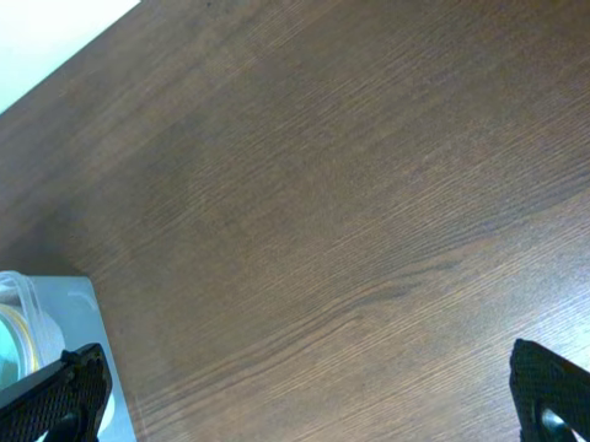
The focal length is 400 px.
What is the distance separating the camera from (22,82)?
1.546 ft

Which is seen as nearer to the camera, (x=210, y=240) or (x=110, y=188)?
(x=210, y=240)

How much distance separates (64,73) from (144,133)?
13.6 cm

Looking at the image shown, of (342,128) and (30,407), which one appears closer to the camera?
(30,407)

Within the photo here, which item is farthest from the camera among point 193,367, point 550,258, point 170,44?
point 170,44

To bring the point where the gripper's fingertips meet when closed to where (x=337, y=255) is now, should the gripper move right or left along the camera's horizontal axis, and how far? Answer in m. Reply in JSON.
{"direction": "right", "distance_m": 0.039}

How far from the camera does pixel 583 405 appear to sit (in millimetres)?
70

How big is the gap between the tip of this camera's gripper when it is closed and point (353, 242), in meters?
0.29

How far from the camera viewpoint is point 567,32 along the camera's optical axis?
343mm

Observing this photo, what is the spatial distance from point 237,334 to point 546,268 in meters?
0.29

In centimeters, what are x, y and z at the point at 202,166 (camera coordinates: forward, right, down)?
(41.8, -9.7, -5.7)

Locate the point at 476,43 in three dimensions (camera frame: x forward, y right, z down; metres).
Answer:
(0.361, 0.166, -0.163)

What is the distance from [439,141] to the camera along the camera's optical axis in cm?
36.3

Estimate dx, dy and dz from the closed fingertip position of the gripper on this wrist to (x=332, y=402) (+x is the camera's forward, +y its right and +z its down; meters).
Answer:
(0.276, 0.034, 0.134)

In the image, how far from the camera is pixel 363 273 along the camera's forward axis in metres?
0.37

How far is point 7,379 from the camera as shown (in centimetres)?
38.4

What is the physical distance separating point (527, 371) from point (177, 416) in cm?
40.0

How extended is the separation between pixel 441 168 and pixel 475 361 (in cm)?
17.2

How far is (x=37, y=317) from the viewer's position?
0.37 m

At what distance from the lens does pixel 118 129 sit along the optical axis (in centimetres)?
44.6

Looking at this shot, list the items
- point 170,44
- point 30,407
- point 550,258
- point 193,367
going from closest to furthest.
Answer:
point 30,407, point 550,258, point 193,367, point 170,44

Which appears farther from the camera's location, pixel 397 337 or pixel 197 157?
pixel 197 157

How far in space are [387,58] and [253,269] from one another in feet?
0.80

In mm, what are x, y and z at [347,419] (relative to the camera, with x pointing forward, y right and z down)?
(366, 48, 183)

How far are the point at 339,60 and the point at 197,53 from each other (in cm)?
15.6

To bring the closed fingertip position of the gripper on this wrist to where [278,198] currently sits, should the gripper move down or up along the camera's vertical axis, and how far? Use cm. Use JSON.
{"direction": "up", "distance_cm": 5.7}

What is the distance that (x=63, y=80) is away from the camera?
46.9cm
